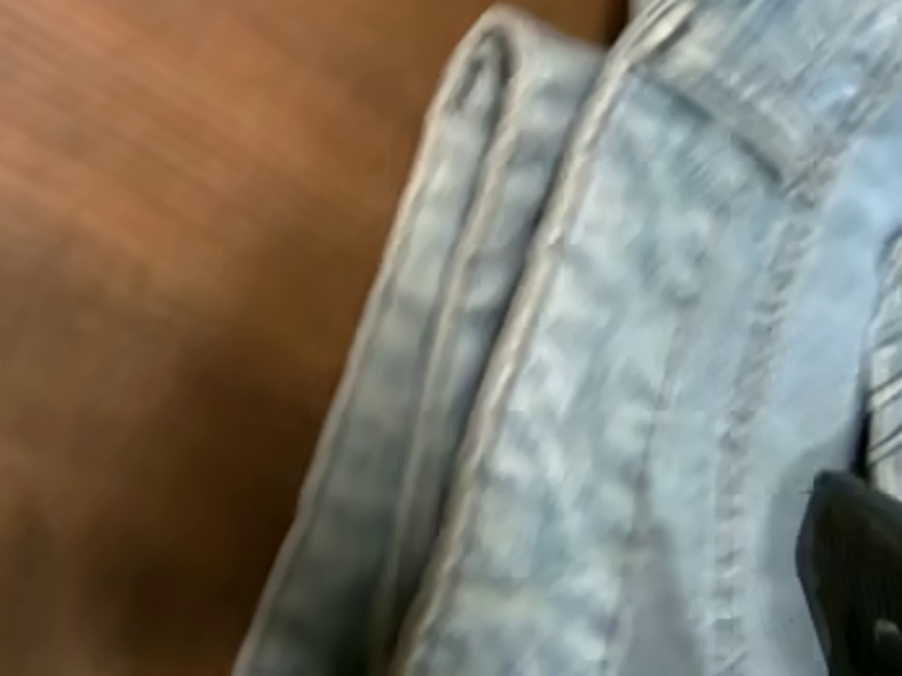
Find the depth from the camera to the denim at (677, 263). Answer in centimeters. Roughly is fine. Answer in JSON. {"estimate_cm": 18}
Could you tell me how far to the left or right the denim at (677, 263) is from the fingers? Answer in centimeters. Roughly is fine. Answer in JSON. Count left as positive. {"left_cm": -6}
